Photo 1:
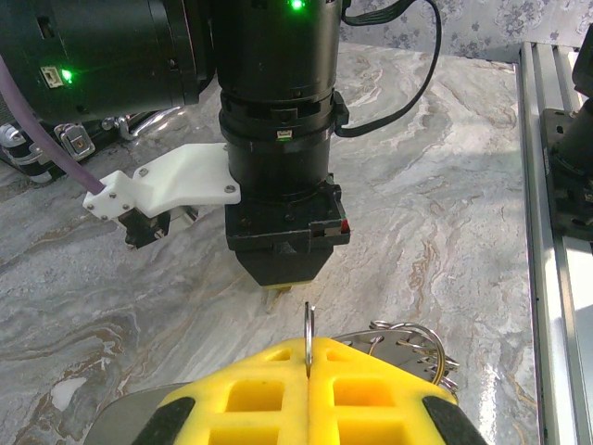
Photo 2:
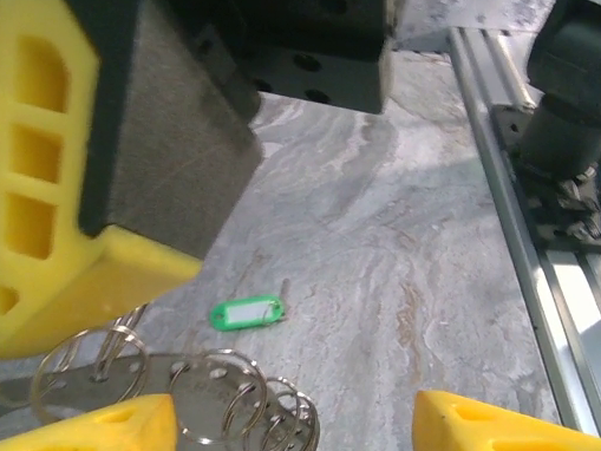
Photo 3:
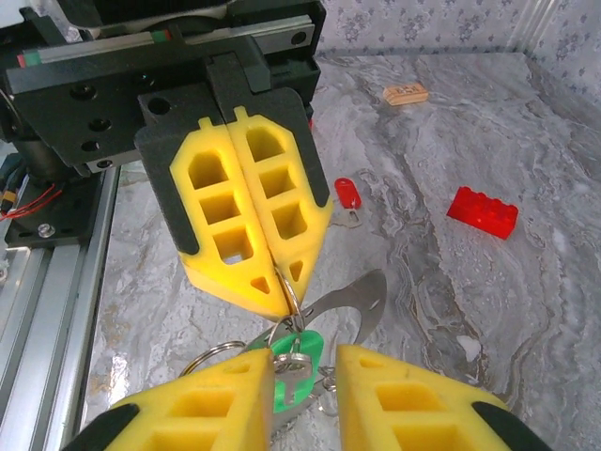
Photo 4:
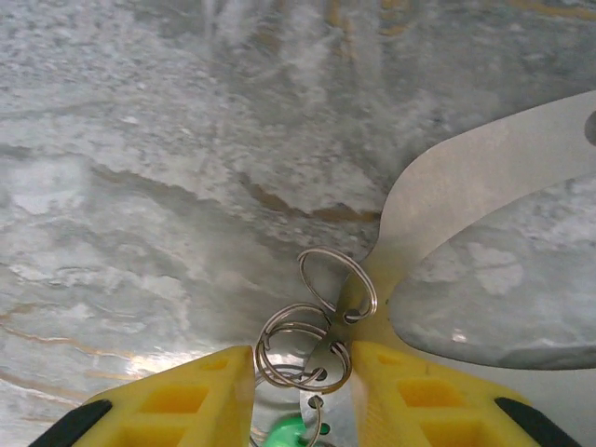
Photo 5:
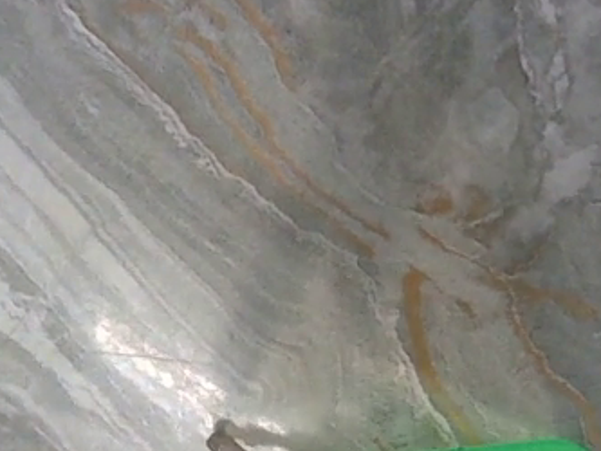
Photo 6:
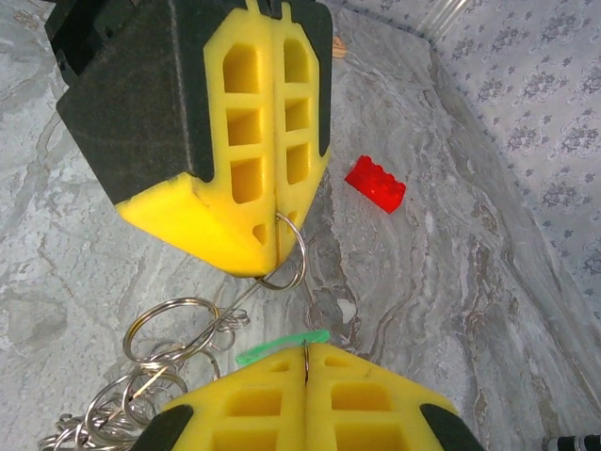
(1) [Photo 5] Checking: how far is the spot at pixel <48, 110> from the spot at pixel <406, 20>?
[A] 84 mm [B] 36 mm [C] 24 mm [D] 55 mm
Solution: [D] 55 mm
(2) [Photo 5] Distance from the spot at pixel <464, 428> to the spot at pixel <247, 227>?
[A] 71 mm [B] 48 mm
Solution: [B] 48 mm
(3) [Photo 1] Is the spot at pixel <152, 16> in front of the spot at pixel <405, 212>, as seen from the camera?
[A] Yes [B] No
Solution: [A] Yes
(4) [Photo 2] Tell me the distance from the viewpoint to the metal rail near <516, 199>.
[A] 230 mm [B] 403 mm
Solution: [B] 403 mm
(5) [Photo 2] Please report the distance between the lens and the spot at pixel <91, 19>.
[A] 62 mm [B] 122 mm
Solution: [A] 62 mm
